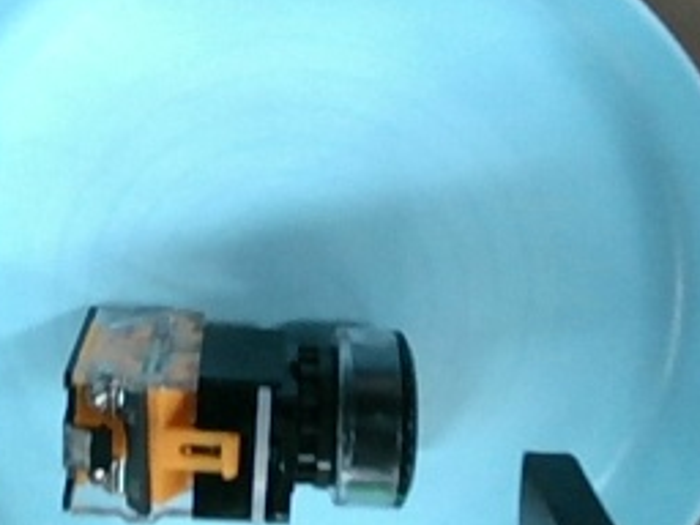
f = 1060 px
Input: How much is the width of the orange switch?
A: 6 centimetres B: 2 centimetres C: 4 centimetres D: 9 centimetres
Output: C
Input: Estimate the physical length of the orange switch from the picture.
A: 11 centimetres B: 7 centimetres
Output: B
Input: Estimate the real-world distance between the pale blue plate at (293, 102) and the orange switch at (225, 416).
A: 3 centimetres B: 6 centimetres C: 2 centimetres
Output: B
